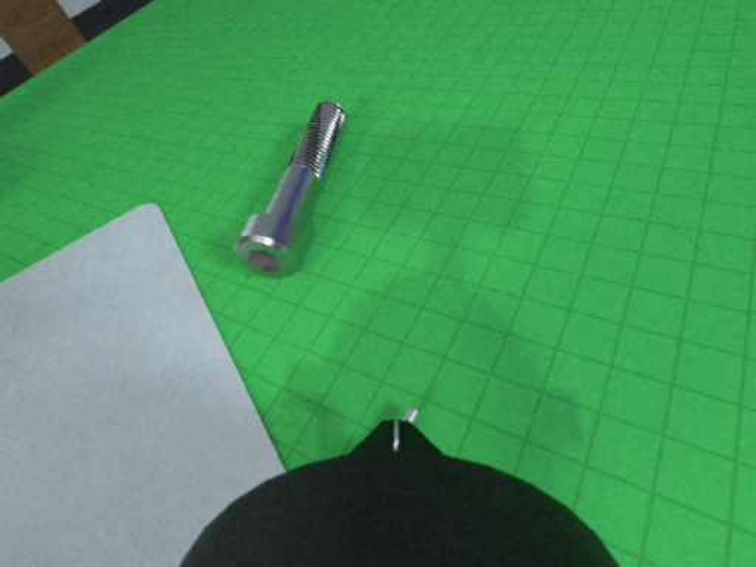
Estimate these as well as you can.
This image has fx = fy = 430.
How far is the bolt laterally from where the fingertips are? (in m) Reply in plain English. -> I'd say 0.052 metres left.
How far is the spot at pixel 186,203 laterally from where the fingertips are? (in m) Reply in plain English. -> I'd say 0.133 metres left.
How far is the spot at pixel 241,251 laterally from where the fingertips are? (in m) Reply in plain English. -> I'd say 0.072 metres left.
How far is the spot at pixel 427,177 laterally from where the fingertips are? (in m) Reply in plain English. -> I'd say 0.017 metres right.
Along the direction of approach, how far does the bolt lie ahead of the tips? (in m) Reply in plain English. -> The bolt: 0.100 metres.
In the image seen by the wrist camera, must the arm shift upward or downward to aim at the bolt? Reply in plain English. -> Looks like up.
Teleop question: on the wrist feed, do I drive up or down to aim at the spot at pixel 241,251? Reply in plain English. -> Go up to aim at the spot at pixel 241,251.
